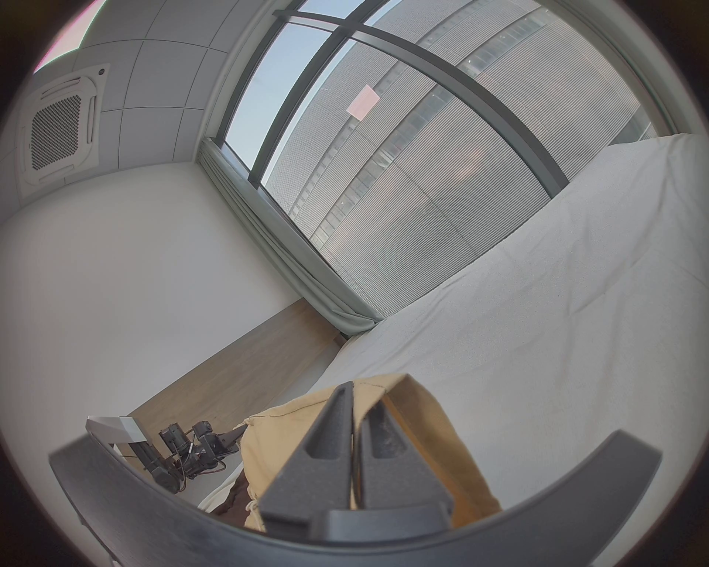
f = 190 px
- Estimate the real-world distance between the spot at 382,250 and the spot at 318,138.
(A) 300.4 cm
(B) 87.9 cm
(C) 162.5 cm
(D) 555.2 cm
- B
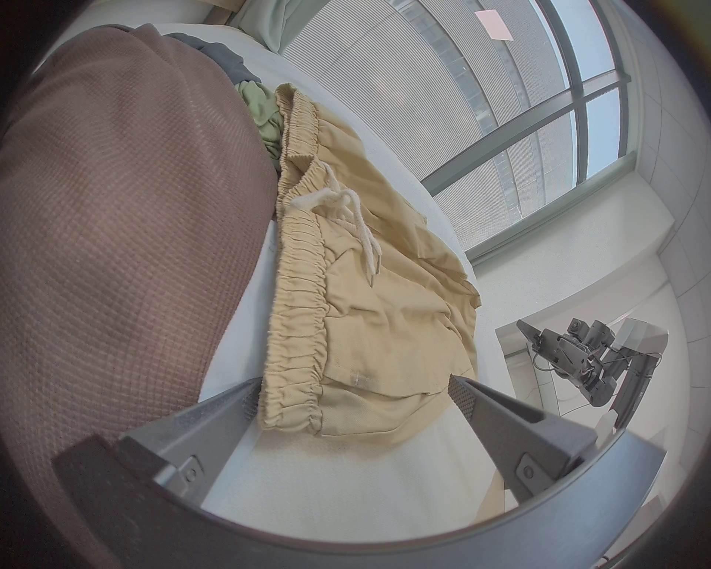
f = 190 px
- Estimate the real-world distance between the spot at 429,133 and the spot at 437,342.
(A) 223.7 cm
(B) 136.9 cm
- B
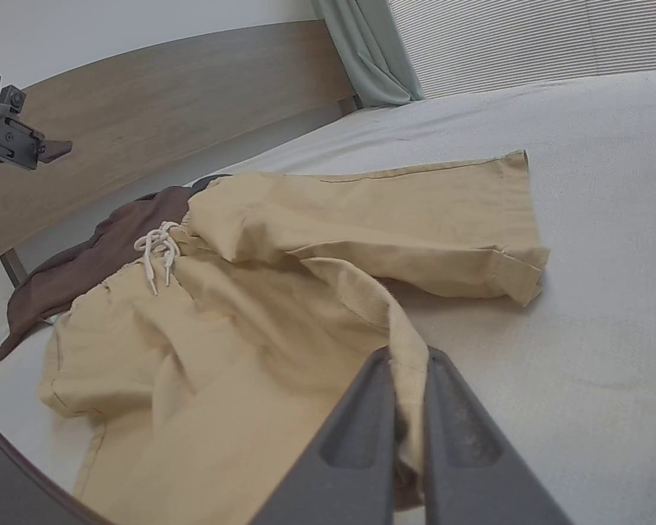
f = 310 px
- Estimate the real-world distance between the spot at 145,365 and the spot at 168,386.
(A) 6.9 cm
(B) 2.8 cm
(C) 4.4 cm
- C
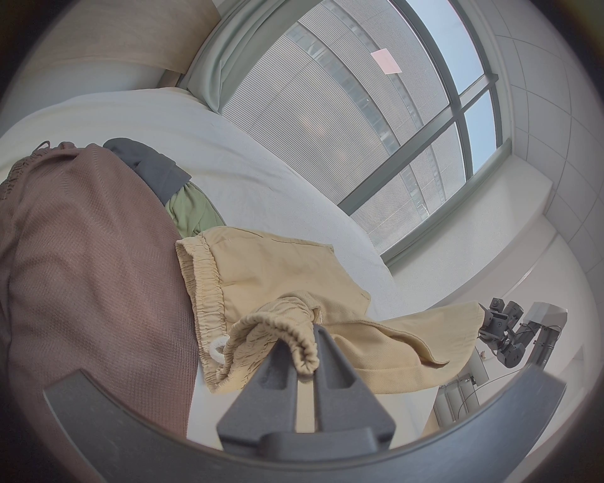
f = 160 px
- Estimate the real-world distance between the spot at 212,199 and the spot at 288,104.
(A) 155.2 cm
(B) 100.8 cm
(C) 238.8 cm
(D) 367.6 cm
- B
